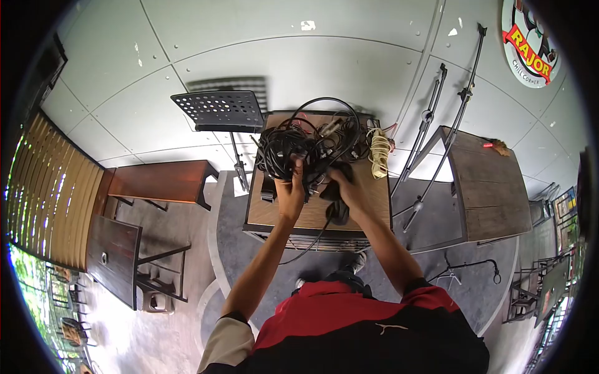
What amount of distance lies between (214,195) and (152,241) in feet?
3.513

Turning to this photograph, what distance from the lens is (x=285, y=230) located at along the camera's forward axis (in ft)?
1.252

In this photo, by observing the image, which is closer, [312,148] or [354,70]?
[312,148]

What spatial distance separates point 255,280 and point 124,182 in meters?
2.307

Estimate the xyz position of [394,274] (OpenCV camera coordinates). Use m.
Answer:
(0.204, 0.170, 0.348)

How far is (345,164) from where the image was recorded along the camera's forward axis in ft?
1.250

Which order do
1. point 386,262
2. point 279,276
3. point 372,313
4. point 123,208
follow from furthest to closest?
point 123,208 > point 279,276 > point 386,262 > point 372,313

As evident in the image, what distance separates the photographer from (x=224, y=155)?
4.778 ft

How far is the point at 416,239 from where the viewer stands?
1321mm

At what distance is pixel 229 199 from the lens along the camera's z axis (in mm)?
1625

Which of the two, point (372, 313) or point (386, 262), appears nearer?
point (372, 313)

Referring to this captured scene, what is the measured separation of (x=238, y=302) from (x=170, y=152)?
1.682 meters

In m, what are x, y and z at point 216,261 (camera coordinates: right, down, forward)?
(-0.669, 0.543, 1.388)

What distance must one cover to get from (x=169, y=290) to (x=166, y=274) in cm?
29.0

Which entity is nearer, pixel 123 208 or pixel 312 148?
pixel 312 148

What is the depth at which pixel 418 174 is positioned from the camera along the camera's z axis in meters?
1.344

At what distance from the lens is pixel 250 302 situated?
1.046ft

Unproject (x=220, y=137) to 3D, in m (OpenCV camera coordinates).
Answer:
(-0.565, -0.407, 1.250)

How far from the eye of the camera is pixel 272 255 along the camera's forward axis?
0.365 metres

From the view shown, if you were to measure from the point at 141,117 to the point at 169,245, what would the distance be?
1.383 metres

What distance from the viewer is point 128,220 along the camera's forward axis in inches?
63.16

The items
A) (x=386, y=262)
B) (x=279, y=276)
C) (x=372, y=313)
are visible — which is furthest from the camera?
(x=279, y=276)

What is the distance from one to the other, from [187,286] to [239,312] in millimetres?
1727
